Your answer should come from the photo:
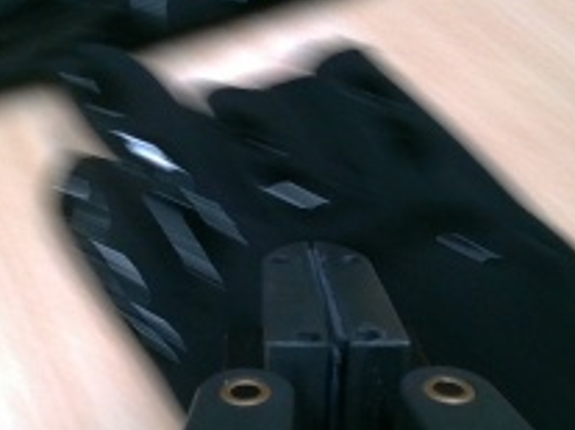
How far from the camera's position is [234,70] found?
0.174m

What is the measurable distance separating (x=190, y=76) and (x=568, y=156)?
106mm

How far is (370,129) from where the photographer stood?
167 millimetres

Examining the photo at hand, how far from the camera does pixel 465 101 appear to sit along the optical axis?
0.175m

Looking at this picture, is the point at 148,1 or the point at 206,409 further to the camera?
the point at 148,1

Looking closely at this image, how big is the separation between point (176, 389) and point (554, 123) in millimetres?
127

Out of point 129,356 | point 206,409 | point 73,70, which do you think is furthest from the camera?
point 73,70

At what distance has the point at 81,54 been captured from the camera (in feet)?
0.561

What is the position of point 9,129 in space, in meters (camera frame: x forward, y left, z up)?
(0.158, 0.074, 0.023)

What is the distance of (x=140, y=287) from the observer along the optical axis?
12.9 centimetres

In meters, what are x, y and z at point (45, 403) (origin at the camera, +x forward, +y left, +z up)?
(0.125, 0.052, -0.041)

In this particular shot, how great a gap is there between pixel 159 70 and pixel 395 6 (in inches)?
2.97

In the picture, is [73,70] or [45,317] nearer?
[45,317]

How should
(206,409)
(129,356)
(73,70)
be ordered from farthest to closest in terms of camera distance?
(73,70) → (129,356) → (206,409)

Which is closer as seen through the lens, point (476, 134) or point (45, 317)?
point (45, 317)

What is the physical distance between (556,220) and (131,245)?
0.106 metres

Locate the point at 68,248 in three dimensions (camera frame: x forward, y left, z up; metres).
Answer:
(0.142, 0.053, -0.008)

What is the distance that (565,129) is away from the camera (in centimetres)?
17.3

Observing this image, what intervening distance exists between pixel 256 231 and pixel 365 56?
0.071m

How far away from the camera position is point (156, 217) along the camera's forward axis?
0.141 m

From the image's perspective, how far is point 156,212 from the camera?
0.468 ft

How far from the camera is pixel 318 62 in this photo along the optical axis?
17.8 centimetres

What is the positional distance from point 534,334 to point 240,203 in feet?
0.236
